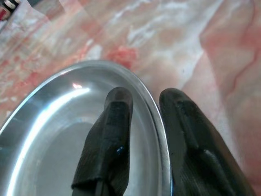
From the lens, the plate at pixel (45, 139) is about 190 millimetres away.
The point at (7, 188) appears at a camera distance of 169 millimetres.
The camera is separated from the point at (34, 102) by 193 millimetres.
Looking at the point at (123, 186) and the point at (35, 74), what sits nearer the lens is the point at (123, 186).
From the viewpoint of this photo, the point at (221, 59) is 140 millimetres away.
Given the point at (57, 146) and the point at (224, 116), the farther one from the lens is the point at (57, 146).
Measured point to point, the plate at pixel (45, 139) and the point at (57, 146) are 21 millimetres apart.
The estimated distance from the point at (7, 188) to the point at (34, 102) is 91 millimetres.
